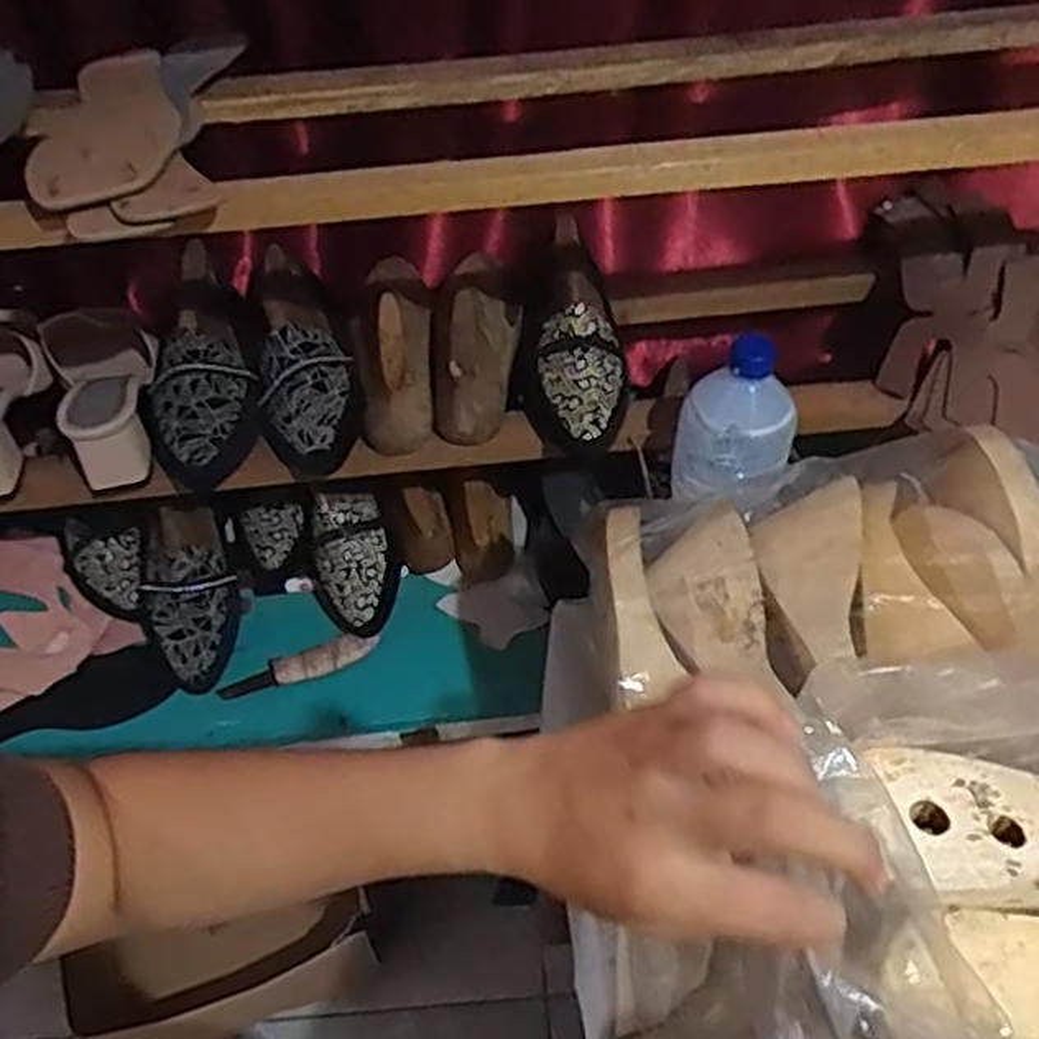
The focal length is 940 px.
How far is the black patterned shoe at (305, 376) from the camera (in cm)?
77.8
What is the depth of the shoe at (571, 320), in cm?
79.4
